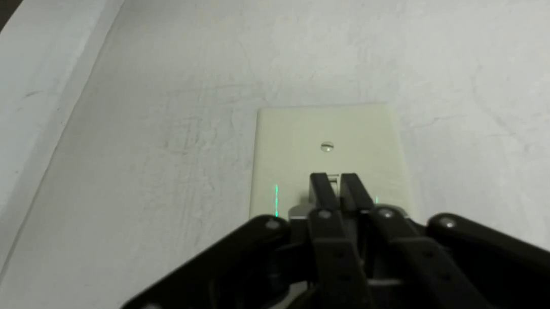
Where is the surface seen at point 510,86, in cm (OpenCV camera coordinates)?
(13.5, -3.9, 21.4)

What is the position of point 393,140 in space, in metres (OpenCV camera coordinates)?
(0.063, -0.007, 0.200)

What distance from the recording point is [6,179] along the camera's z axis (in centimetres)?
19.8

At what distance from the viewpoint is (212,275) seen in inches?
3.76

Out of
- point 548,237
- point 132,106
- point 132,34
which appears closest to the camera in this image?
point 548,237

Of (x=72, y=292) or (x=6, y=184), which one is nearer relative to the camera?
(x=72, y=292)

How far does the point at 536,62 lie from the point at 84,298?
0.906 feet

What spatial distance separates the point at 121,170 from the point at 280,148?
0.303 feet

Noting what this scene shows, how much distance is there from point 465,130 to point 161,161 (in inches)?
6.64

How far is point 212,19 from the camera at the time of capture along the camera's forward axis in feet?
0.919

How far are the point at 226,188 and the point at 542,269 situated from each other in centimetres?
13.8

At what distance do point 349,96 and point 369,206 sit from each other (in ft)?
0.336

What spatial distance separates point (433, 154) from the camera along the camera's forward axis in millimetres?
195

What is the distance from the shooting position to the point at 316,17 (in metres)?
0.267

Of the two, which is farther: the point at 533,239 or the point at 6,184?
the point at 6,184

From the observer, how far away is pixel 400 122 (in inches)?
8.19

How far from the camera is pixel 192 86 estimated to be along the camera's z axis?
0.243 meters

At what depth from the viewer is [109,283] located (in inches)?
6.93

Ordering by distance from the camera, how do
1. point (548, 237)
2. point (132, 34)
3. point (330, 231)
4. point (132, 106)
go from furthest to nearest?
point (132, 34)
point (132, 106)
point (548, 237)
point (330, 231)

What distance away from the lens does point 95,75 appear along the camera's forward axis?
26.2cm

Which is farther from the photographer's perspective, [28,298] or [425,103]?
[425,103]

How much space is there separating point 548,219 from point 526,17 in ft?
0.472

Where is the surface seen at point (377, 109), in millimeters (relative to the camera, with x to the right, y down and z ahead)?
(59, -26, 213)
